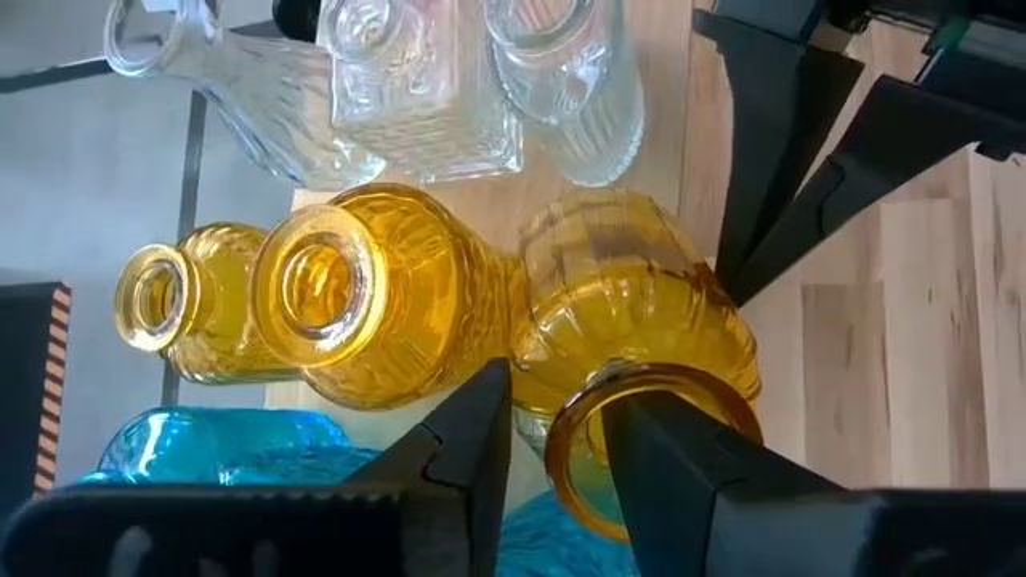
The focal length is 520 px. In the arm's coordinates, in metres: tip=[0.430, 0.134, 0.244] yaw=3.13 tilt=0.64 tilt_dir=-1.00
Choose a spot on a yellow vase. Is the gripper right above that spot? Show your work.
Yellow vase: pixel (382, 310)
Spot straight below the gripper: (564, 383)
Error right in the picture: about -0.050 m
Error up in the picture: about 0.019 m
Picture right, in the arm's axes = (cos(yaw), sin(yaw)) = (cos(3.13), sin(3.13)) = (-1.000, 0.012)
Picture up, in the arm's axes = (-sin(yaw), cos(yaw)) = (-0.012, -1.000)
Move = error right * picture right + error up * picture up = -0.050 * (-1.000, 0.012) + 0.019 * (-0.012, -1.000) = (0.050, -0.020) m
New position = tip + move = (0.430, 0.134) + (0.050, -0.020) = (0.480, 0.114) m
Length of the move = sqrt(0.050^2 + (-0.020)^2) = 0.054 m
Lined up (within 0.02 m)? 0.054 >= 0.02, so no
